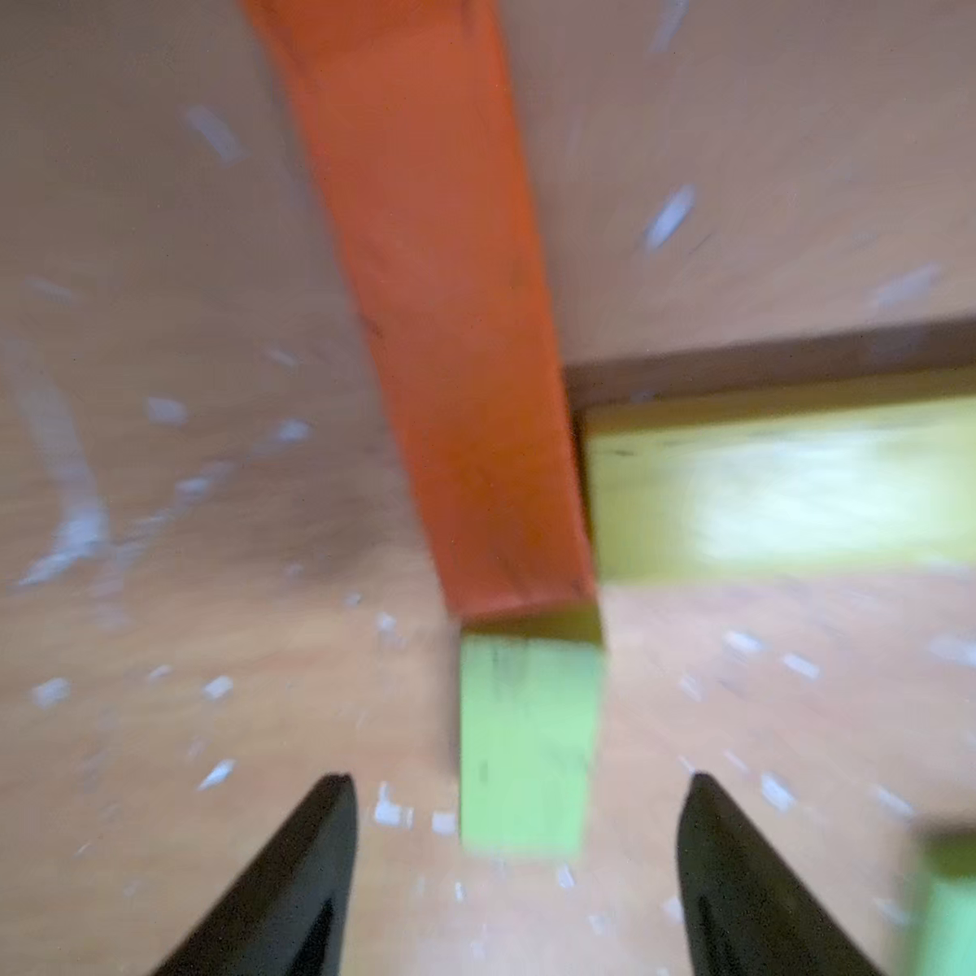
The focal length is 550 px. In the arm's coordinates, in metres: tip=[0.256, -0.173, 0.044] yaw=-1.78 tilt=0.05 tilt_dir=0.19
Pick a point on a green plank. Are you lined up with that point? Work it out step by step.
Green plank: pixel (526, 742)
Spot straight below the gripper: (508, 705)
Gap right in the picture ≈ 0.004 m
Gap up in the picture ≈ -0.009 m
Picture right, in the arm's axes = (cos(yaw), sin(yaw)) = (cos(-1.78), sin(-1.78)) = (-0.208, -0.978)
Picture up, in the arm's axes = (-sin(yaw), cos(yaw)) = (0.978, -0.208)
Move = gap right * picture right + gap up * picture up = 0.004 * (-0.208, -0.978) + (-0.009) * (0.978, -0.208) = (-0.010, -0.002) m
New position = tip + move = (0.256, -0.173) + (-0.010, -0.002) = (0.246, -0.175) m
Distance to move = sqrt((-0.010)^2 + (-0.002)^2) = 0.010 m
Lined up (within 0.02 m)? 0.010 < 0.02, so yes
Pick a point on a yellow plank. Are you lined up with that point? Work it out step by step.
Yellow plank: pixel (891, 482)
Spot straight below the gripper: (508, 705)
Gap right in the picture ≈ 0.067 m
Gap up in the picture ≈ 0.048 m
Picture right, in the arm's axes = (cos(yaw), sin(yaw)) = (cos(-1.78), sin(-1.78)) = (-0.208, -0.978)
Picture up, in the arm's axes = (-sin(yaw), cos(yaw)) = (0.978, -0.208)
Move = gap right * picture right + gap up * picture up = 0.067 * (-0.208, -0.978) + 0.048 * (0.978, -0.208) = (0.033, -0.076) m
New position = tip + move = (0.256, -0.173) + (0.033, -0.076) = (0.289, -0.249) m
Distance to move = sqrt(0.033^2 + (-0.076)^2) = 0.083 m
Lined up (within 0.02 m)? 0.083 >= 0.02, so no
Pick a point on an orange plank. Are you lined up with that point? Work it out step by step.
Orange plank: pixel (424, 295)
Spot straight below the gripper: (508, 705)
Gap right in the picture ≈ -0.012 m
Gap up in the picture ≈ 0.077 m
Picture right, in the arm's axes = (cos(yaw), sin(yaw)) = (cos(-1.78), sin(-1.78)) = (-0.208, -0.978)
Picture up, in the arm's axes = (-sin(yaw), cos(yaw)) = (0.978, -0.208)
Move = gap right * picture right + gap up * picture up = -0.012 * (-0.208, -0.978) + 0.077 * (0.978, -0.208) = (0.078, -0.004) m
New position = tip + move = (0.256, -0.173) + (0.078, -0.004) = (0.334, -0.177) m
Distance to move = sqrt(0.078^2 + (-0.004)^2) = 0.078 m
Lined up (within 0.02 m)? 0.078 >= 0.02, so no
